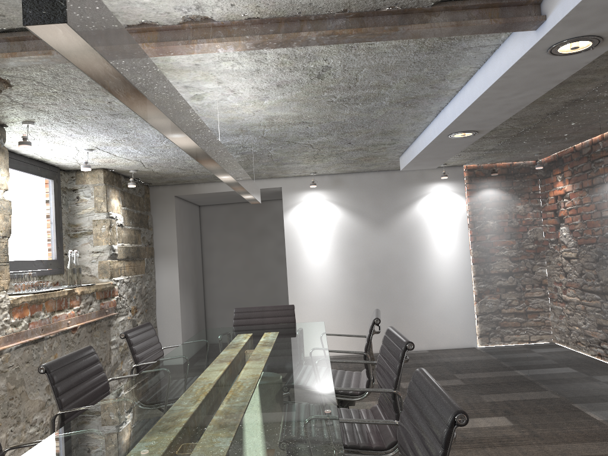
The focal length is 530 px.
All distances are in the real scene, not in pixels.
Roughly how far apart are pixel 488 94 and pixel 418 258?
3.60m

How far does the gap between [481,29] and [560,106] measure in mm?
2010

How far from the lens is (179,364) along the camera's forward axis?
8.74 feet

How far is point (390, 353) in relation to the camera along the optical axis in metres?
2.40

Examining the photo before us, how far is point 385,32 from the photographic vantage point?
6.68 ft

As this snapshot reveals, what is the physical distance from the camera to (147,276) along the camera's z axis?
600 cm

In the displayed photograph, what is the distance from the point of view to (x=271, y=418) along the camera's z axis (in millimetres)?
1679

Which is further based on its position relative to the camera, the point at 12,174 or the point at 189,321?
the point at 189,321

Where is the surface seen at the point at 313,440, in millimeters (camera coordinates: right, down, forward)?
(27, 590, 1459)

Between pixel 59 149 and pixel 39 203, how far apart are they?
65 centimetres

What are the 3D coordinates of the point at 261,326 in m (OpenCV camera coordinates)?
(-0.31, 0.73, 3.87)

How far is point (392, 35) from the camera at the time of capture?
2069 millimetres

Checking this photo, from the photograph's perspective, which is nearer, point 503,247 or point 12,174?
point 12,174

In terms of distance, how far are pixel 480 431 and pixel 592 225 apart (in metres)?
1.54

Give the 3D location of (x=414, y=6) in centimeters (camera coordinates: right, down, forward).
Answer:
(43, -85, 203)

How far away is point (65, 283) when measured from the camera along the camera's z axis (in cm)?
479

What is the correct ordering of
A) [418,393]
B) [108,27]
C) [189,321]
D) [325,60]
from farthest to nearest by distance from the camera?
[189,321]
[325,60]
[418,393]
[108,27]

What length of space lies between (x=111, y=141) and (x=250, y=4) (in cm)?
236

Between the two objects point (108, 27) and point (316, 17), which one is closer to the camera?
point (108, 27)

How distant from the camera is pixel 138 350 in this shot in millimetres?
3121

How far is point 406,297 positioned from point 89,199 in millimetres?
3630

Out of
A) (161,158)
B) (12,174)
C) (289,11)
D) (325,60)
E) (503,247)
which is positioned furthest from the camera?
(503,247)

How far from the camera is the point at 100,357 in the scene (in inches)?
179
